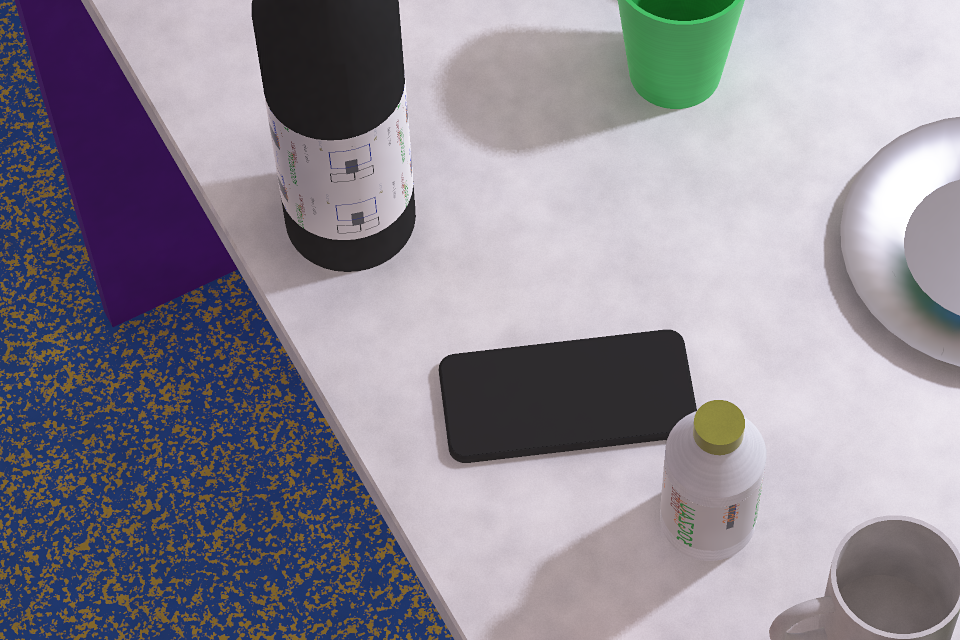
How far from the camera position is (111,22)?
1844mm

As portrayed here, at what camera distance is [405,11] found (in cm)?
184.3

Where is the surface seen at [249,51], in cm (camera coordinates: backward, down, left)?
(-182.8, -18.8, 16.1)

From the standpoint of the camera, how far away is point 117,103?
2.307 m

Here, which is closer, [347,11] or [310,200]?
[347,11]

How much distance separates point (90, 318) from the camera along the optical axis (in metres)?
2.597

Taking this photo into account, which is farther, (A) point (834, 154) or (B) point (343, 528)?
(B) point (343, 528)

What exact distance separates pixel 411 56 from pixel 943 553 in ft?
1.742

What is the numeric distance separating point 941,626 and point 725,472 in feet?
0.501

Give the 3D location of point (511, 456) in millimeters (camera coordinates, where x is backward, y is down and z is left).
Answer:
(-1660, 87, -20)

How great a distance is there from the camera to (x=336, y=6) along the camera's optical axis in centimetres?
151.6

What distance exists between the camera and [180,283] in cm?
259.0

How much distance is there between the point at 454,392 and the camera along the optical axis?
1.679 m

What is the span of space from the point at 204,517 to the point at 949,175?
3.185 ft

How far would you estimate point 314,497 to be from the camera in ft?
8.176

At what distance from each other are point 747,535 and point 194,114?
0.491 m

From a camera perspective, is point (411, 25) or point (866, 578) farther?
point (411, 25)
